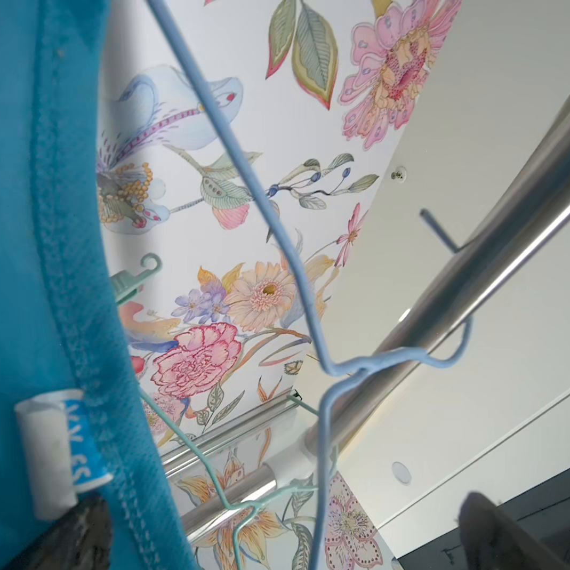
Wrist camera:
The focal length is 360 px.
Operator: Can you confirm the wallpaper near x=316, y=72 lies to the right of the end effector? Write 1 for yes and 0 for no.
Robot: 1
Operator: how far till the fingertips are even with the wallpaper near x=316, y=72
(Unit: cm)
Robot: The forward distance from the fingertips along the tool axis to the wallpaper near x=316, y=72 is 33.0 cm.
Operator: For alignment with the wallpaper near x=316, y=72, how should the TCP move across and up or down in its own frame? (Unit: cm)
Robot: The sideways and vertical offset from the gripper's axis to the wallpaper near x=316, y=72 is 2.9 cm to the right and 12.4 cm up.
